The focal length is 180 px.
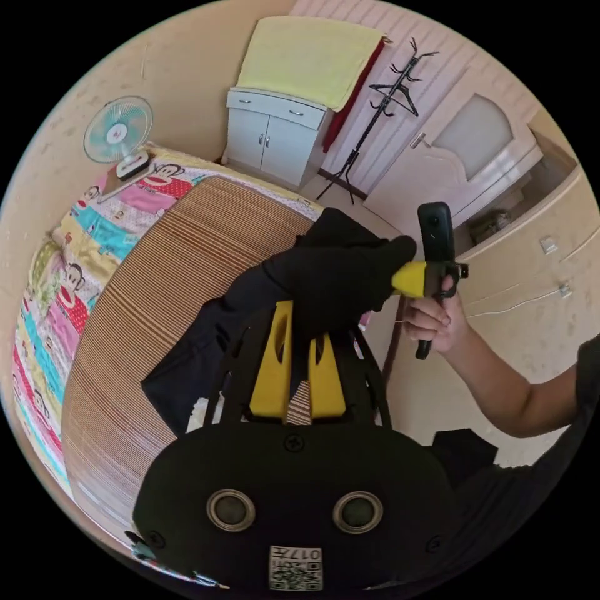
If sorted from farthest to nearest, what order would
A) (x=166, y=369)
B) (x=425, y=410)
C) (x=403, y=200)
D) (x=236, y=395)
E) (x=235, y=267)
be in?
(x=403, y=200) → (x=425, y=410) → (x=235, y=267) → (x=166, y=369) → (x=236, y=395)

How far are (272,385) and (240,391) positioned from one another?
0.014 metres

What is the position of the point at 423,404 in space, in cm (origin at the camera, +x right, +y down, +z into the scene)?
(63.6, 51.2, 70.2)

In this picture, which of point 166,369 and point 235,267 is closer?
point 166,369

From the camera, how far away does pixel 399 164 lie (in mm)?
1022

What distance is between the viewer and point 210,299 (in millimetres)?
382

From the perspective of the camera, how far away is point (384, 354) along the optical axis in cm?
111.2

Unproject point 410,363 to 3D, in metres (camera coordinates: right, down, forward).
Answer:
(0.672, 0.356, 0.934)

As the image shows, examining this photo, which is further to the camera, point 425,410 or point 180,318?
point 425,410

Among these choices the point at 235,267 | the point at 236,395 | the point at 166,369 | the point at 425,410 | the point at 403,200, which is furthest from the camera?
the point at 403,200

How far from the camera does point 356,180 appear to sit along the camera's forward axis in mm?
1360

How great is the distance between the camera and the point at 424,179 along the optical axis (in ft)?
3.334

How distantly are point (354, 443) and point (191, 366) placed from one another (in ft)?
1.228

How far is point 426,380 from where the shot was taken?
767 millimetres

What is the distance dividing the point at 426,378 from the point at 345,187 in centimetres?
175.0

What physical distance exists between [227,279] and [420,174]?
5.417 ft

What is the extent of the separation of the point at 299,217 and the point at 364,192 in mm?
1395

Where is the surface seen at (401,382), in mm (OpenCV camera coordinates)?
(612, 471, 918)

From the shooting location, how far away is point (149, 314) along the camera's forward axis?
0.327 m

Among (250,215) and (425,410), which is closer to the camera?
(250,215)

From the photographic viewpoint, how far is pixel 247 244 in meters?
0.444

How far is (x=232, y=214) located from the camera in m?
0.459

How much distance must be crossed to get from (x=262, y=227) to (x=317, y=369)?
485 mm
